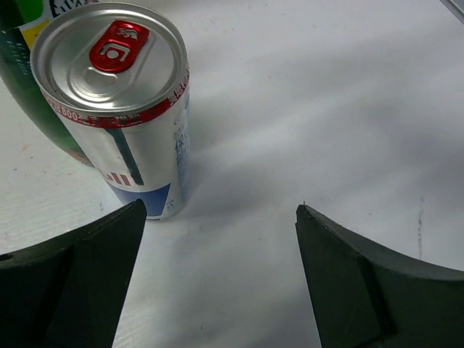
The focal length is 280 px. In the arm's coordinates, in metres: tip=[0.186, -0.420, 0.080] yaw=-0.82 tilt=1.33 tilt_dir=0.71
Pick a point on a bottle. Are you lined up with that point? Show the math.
Bottle: pixel (23, 17)
Spot straight below the gripper: (207, 238)
Error right in the image ≈ -0.085 m
Error up in the image ≈ 0.053 m
Image right, in the arm's axes = (cos(yaw), sin(yaw)) = (cos(-0.82), sin(-0.82)) = (0.682, -0.731)
Image up, in the arm's axes = (-sin(yaw), cos(yaw)) = (0.731, 0.682)
Move = error right * image right + error up * image up = -0.085 * (0.682, -0.731) + 0.053 * (0.731, 0.682) = (-0.019, 0.098) m
Goal = tip + move = (0.186, -0.420) + (-0.019, 0.098) = (0.167, -0.322) m
Length of the move = sqrt((-0.019)^2 + 0.098^2) = 0.100 m
Lined up (within 0.02 m)? 0.100 >= 0.02, so no
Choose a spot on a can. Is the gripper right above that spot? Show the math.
Can: pixel (110, 64)
Spot straight below the gripper: (207, 238)
Error right in the image ≈ -0.047 m
Error up in the image ≈ 0.029 m
Image right, in the arm's axes = (cos(yaw), sin(yaw)) = (cos(-0.82), sin(-0.82)) = (0.682, -0.731)
Image up, in the arm's axes = (-sin(yaw), cos(yaw)) = (0.731, 0.682)
Move = error right * image right + error up * image up = -0.047 * (0.682, -0.731) + 0.029 * (0.731, 0.682) = (-0.011, 0.054) m
Goal = tip + move = (0.186, -0.420) + (-0.011, 0.054) = (0.175, -0.366) m
Length of the move = sqrt((-0.011)^2 + 0.054^2) = 0.055 m
Lined up (within 0.02 m)? 0.055 >= 0.02, so no
